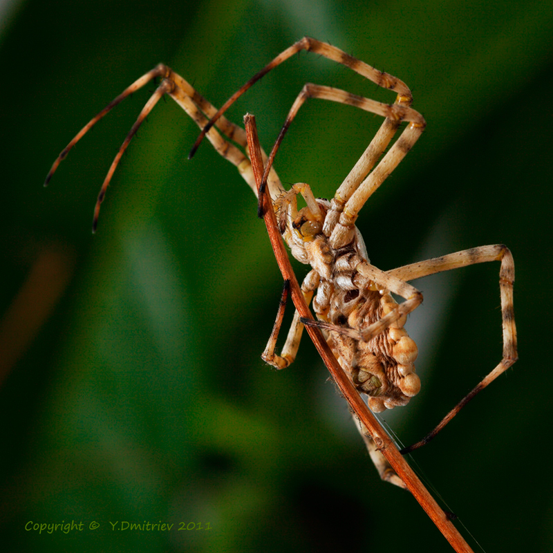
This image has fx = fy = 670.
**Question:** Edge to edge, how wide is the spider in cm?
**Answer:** 2.5

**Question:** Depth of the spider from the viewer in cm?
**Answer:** 6.1

